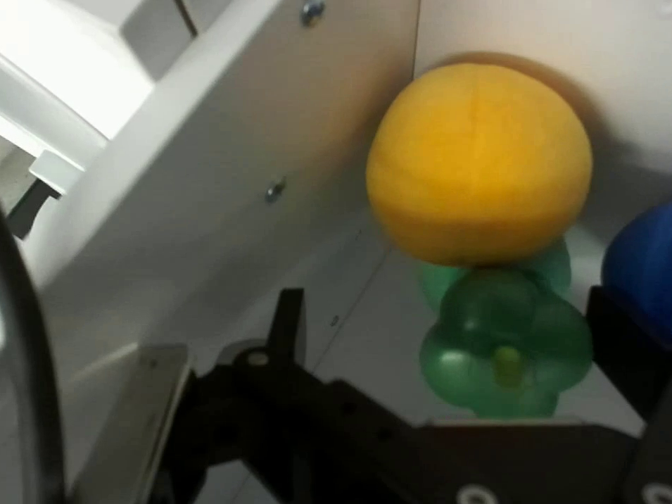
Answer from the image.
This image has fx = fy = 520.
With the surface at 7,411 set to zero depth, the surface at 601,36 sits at 38 millimeters.
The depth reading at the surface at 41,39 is 113 millimeters.
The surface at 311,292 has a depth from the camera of 237 millimeters.
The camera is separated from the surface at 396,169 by 148 millimeters.
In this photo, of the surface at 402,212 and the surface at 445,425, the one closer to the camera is the surface at 445,425.
